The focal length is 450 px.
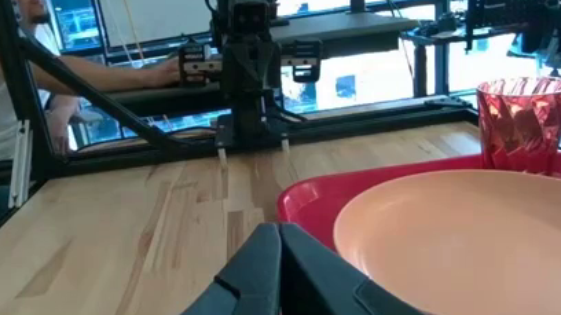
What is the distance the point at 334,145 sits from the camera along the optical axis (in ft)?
2.462

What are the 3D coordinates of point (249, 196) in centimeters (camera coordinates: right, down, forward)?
(-4.3, 5.2, 59.8)

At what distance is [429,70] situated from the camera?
369.7cm

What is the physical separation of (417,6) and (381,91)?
830mm

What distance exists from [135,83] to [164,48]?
230.9 centimetres

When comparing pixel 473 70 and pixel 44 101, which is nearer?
pixel 44 101

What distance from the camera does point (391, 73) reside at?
3.411 meters

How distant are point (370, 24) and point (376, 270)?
0.810m

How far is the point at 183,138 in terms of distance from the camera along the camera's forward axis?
802 mm

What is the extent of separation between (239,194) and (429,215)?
0.816 ft

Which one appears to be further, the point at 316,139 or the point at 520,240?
the point at 316,139

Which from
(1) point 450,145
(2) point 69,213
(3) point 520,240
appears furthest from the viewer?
(1) point 450,145

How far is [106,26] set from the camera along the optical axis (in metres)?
3.231

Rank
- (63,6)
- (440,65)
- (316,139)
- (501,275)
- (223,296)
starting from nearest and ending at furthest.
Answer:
(223,296)
(501,275)
(316,139)
(63,6)
(440,65)

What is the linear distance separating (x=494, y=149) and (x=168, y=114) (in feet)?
2.387

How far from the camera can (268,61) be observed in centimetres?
57.7

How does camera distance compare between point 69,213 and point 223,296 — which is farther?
point 69,213

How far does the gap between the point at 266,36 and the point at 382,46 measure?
1.796 ft

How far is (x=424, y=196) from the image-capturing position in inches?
18.99

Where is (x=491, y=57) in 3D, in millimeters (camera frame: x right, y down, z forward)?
(1655, -793, 3697)

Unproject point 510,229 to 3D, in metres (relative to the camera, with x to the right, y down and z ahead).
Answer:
(0.217, 0.068, 0.441)

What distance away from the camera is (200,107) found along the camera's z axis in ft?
3.431

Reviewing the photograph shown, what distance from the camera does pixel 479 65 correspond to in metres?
3.717
